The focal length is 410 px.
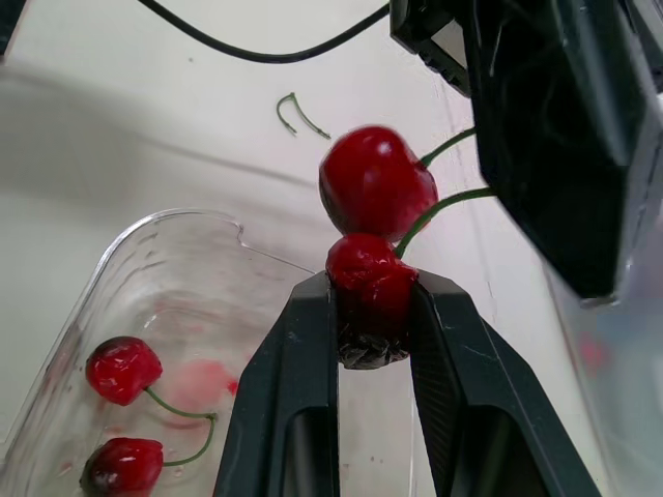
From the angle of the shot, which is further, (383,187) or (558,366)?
(558,366)

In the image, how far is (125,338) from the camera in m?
0.192

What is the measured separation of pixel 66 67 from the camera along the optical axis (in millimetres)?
254

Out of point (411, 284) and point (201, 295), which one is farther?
point (201, 295)

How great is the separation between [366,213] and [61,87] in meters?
0.246

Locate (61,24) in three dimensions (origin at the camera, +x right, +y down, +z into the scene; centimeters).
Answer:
(-17.8, -14.8, 26.5)

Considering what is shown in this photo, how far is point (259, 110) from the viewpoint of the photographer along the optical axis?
321 millimetres

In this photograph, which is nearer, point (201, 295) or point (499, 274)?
point (201, 295)

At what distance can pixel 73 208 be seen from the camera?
0.729 ft

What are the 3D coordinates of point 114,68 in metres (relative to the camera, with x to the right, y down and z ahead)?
(-0.146, -0.121, 0.271)

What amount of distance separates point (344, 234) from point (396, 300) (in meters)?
0.028

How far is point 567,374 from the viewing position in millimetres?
392

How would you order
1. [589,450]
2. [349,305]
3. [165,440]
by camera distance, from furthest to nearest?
1. [589,450]
2. [165,440]
3. [349,305]

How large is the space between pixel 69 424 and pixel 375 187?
18.5 centimetres

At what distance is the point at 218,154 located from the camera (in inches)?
11.22

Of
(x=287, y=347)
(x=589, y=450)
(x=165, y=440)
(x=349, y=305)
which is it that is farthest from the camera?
(x=589, y=450)

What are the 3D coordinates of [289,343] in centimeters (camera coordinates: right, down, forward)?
(-0.7, 1.6, 6.7)

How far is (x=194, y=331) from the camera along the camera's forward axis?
0.228 meters

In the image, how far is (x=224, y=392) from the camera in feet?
0.734

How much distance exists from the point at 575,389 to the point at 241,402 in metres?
0.423

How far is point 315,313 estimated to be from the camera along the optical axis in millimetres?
74

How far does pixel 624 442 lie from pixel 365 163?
0.399m
